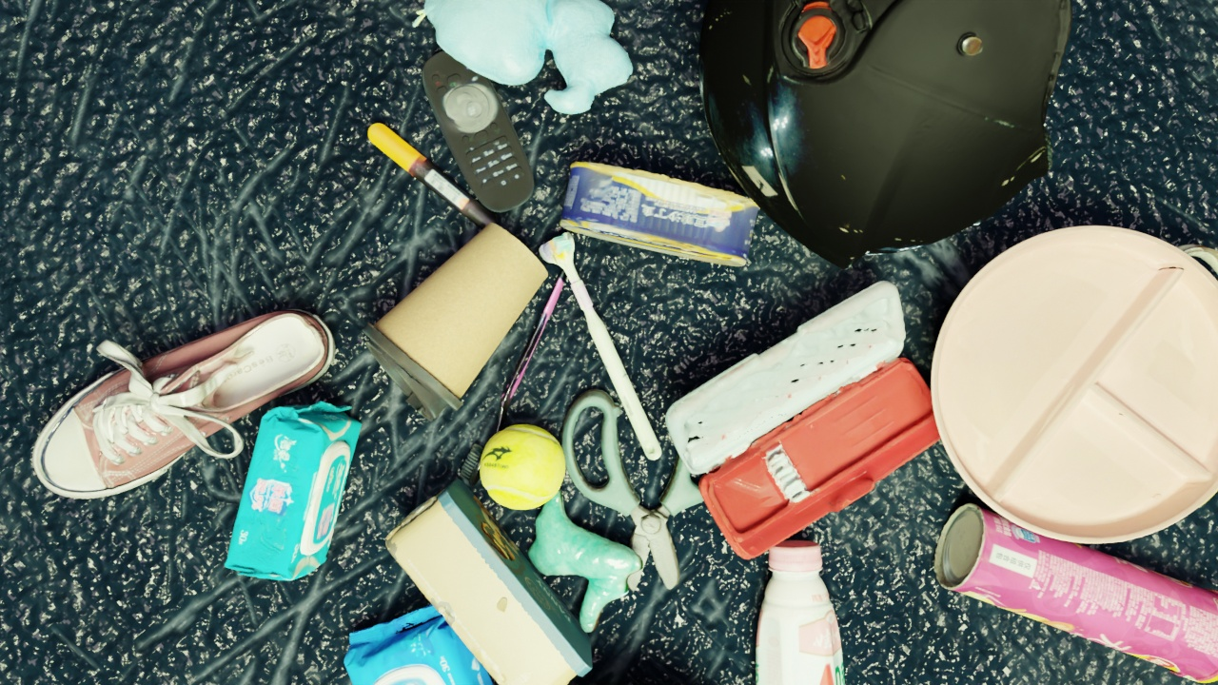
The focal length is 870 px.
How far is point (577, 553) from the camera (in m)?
0.663
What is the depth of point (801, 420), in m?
0.635
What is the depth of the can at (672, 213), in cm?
66.7
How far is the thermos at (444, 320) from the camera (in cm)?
65.9
